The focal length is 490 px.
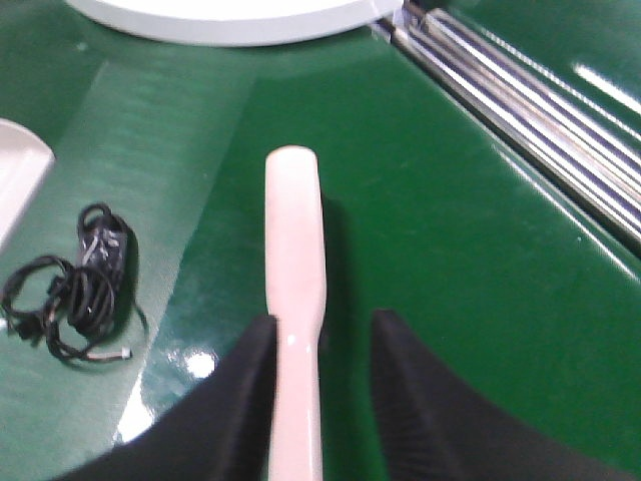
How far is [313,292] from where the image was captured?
30.2 centimetres

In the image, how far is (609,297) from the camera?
14.00 inches

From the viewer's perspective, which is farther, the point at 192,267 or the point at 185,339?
the point at 192,267

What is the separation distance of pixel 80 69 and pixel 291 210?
32.3 centimetres

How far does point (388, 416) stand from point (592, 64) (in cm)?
52.4

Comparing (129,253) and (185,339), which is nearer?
(185,339)

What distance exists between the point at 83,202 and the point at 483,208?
0.33 metres

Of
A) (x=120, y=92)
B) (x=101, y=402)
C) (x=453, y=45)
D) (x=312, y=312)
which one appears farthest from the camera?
(x=453, y=45)

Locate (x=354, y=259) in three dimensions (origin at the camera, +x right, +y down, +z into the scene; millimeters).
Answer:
(26, 27, 376)

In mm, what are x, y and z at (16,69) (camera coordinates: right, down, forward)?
(-312, -158, 510)

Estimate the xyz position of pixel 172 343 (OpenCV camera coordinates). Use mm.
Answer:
(-101, 83, 340)

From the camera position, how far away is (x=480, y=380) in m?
0.32

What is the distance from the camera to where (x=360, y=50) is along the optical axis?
1.716 ft

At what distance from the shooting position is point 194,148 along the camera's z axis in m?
0.44

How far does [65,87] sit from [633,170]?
1.744ft

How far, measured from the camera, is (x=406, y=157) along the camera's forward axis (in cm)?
43.5

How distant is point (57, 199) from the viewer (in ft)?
1.36

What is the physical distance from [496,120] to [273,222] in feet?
0.83

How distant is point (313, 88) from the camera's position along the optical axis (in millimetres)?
488

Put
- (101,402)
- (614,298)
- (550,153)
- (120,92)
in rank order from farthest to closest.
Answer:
(120,92), (550,153), (614,298), (101,402)

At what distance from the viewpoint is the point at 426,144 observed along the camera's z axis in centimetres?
44.4

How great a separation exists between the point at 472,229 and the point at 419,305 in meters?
0.08

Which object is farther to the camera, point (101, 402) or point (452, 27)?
point (452, 27)
